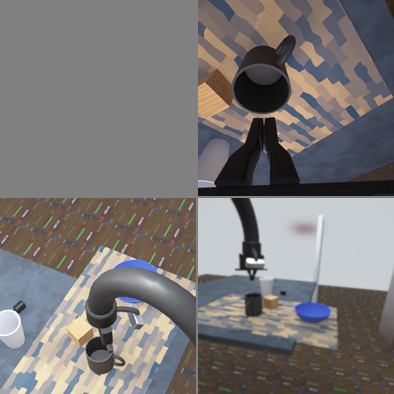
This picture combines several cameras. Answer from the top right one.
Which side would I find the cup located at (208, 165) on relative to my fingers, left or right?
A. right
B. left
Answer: B.
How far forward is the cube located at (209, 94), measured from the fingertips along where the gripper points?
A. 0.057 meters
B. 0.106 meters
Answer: B.
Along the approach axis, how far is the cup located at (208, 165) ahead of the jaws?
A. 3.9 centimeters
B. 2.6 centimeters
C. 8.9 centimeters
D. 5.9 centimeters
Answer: C.
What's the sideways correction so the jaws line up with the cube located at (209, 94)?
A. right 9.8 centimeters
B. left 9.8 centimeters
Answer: B.
